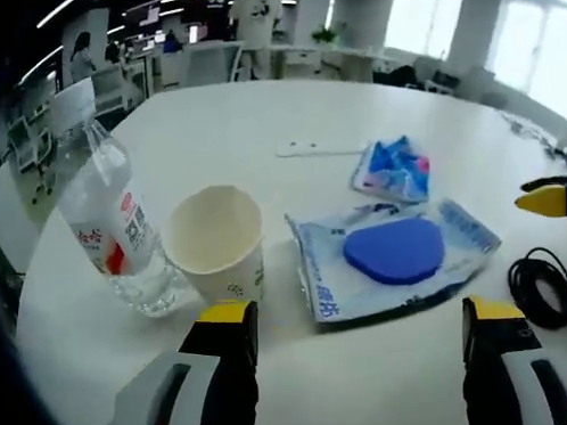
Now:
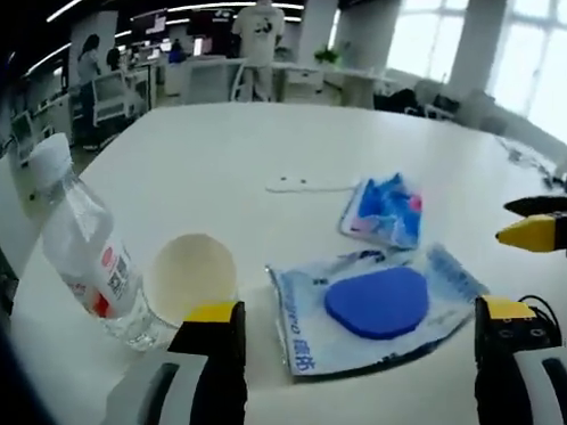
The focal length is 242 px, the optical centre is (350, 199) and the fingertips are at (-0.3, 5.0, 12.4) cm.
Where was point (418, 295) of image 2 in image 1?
[434, 243]
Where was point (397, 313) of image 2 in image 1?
[415, 260]
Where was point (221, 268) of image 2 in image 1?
[244, 220]
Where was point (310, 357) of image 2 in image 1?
[333, 303]
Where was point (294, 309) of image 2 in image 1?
[314, 258]
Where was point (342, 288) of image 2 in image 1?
[359, 238]
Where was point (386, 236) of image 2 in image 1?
[398, 191]
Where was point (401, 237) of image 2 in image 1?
[412, 191]
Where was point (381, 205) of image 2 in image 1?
[391, 163]
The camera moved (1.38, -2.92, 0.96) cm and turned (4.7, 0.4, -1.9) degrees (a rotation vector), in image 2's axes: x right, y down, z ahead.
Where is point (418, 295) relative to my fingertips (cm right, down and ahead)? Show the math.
In image 1: (434, 243)
Lens distortion: too large to triangulate
Depth ≈ 22.7 cm
Right of the camera ≈ 6.9 cm
Down from the camera ≈ 9.8 cm
From the fingertips = (right, down, depth) - fingertips = (6.9, 9.8, 22.7) - (-0.3, 5.0, 12.4) = (7.2, 4.8, 10.3) cm
Would the fingertips close on that exact spot? no
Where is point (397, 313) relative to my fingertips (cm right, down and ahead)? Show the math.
In image 1: (415, 260)
Lens distortion: too large to triangulate
Depth ≈ 20.6 cm
Right of the camera ≈ 4.4 cm
Down from the camera ≈ 10.7 cm
From the fingertips = (right, down, depth) - fingertips = (4.4, 10.7, 20.6) - (-0.3, 5.0, 12.4) = (4.7, 5.7, 8.2) cm
Would the fingertips close on that exact spot? no
